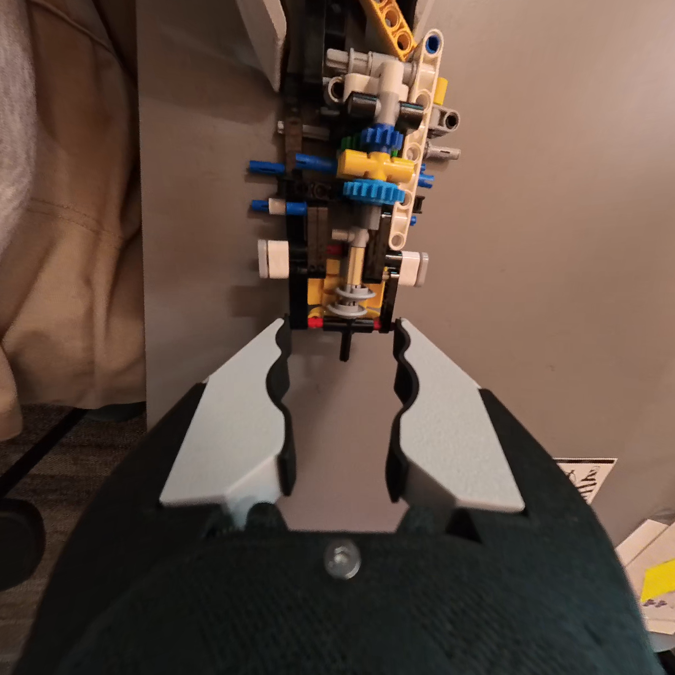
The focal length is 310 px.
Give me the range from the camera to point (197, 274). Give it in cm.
16.2cm
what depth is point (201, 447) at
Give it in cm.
7.3cm
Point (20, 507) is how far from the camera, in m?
0.194m
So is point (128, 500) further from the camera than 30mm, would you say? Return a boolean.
true
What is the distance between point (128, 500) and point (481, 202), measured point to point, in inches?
7.7in
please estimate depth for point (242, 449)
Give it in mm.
72mm
